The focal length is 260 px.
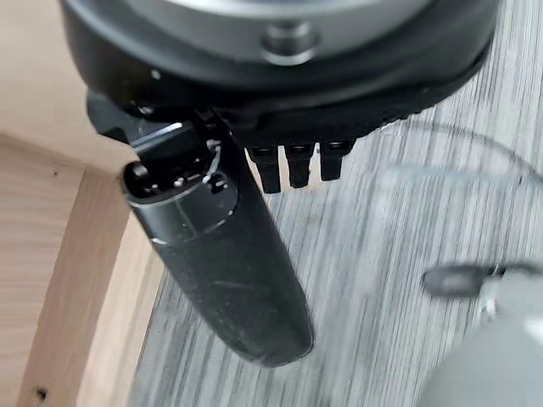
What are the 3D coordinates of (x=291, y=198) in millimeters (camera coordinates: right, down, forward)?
(51, -32, 626)

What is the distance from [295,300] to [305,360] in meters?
0.558

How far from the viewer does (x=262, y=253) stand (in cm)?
7.1

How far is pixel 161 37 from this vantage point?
0.043 meters

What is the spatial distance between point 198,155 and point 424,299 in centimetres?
58.7

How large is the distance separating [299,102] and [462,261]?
0.600 metres

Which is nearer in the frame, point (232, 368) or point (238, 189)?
point (238, 189)

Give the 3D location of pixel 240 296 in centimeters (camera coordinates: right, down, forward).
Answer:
(-0.8, 2.4, 7.2)

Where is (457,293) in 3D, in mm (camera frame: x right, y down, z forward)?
(346, 151, 476)

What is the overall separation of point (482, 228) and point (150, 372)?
83.1cm

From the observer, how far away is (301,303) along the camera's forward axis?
85 mm

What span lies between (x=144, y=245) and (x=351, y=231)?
49.1 cm

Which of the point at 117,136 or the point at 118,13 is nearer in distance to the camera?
the point at 118,13

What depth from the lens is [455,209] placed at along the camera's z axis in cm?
52.3

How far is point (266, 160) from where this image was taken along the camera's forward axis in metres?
0.113

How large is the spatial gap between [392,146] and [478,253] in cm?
27.4

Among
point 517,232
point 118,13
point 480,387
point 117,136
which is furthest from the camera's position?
point 517,232

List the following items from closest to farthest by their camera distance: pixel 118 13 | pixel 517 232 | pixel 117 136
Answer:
1. pixel 118 13
2. pixel 117 136
3. pixel 517 232

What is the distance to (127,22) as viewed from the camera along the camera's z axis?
4.1cm

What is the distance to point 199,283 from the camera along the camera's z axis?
0.069 meters

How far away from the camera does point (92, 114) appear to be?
0.198 feet

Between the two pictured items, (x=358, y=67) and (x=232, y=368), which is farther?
(x=232, y=368)

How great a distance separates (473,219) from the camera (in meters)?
0.513
